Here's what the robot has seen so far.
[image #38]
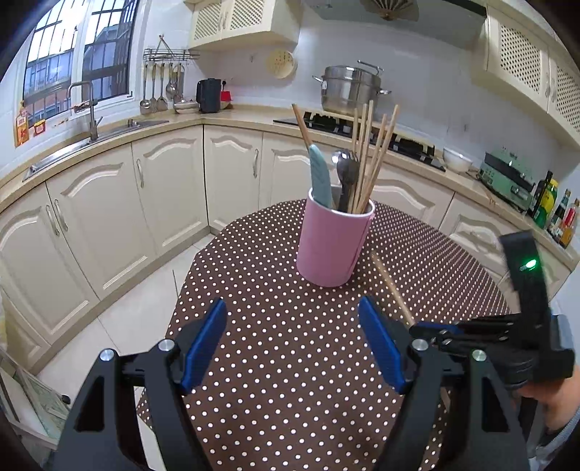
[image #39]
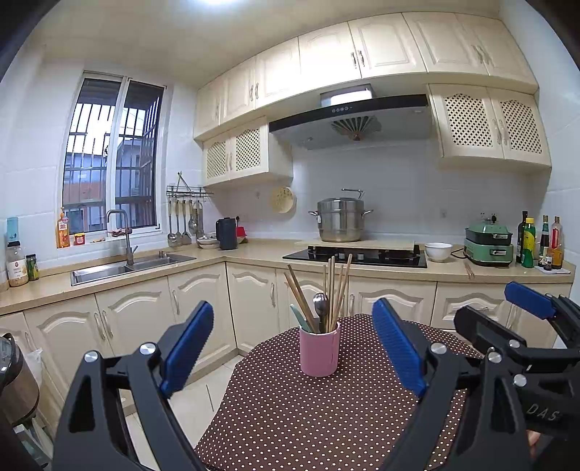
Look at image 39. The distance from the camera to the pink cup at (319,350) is 391 mm.
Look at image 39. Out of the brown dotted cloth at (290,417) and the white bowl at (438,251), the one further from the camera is the white bowl.
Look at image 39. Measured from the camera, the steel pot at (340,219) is 1194 mm away.
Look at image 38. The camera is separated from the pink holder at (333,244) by 246 mm.
